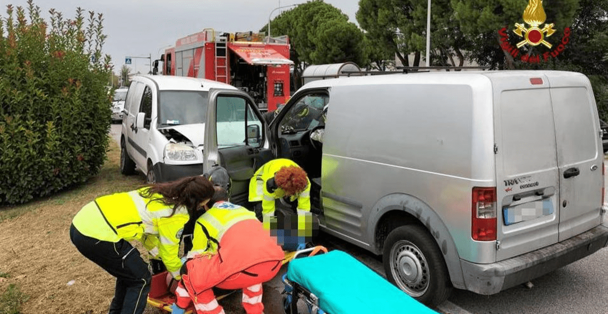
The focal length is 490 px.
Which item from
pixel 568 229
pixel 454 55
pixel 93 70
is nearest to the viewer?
pixel 568 229

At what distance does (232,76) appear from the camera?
49.5 ft

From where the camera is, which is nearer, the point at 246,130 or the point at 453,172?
the point at 453,172

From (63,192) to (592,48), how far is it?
20.0 meters

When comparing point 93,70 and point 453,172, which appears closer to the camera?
point 453,172

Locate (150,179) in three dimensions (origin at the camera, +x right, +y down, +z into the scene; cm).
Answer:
(-228, 33, 729)

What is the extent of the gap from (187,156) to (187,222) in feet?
11.7

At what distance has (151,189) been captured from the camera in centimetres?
323

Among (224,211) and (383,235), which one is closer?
(224,211)

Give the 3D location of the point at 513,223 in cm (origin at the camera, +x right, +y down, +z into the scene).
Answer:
(145, 46, 341)

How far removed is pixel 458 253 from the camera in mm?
3408

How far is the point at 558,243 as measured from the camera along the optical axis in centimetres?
372

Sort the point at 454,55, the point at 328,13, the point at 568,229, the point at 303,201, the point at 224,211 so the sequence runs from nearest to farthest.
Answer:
the point at 224,211, the point at 568,229, the point at 303,201, the point at 454,55, the point at 328,13

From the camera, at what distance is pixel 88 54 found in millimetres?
7973

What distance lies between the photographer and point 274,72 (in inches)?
603

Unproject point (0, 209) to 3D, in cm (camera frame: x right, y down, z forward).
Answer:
(-446, 77, 723)

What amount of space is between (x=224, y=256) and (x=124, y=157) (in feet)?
22.9

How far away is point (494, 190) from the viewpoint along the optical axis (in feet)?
10.7

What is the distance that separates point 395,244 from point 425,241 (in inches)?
13.7

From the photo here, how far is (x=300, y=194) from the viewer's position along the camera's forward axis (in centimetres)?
448

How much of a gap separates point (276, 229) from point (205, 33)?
10891mm

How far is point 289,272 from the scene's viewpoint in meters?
3.42

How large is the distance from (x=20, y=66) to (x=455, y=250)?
6492 millimetres
